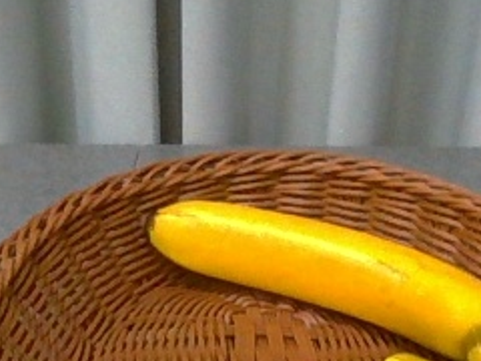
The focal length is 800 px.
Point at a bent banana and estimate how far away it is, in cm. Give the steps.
Location: (363, 275)
Edge pixels: (325, 306), (353, 230)
Size in pixels = √((353 − 325)² + (306 − 230)²) = 81 px
Real size ≈ 3.8 cm
Distance = focal length × real size ÷ size in pixels = 800 × 3.8 ÷ 81 = 37.5 cm
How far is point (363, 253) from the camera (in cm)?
37.0
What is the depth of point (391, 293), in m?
0.356
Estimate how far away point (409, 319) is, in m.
0.350
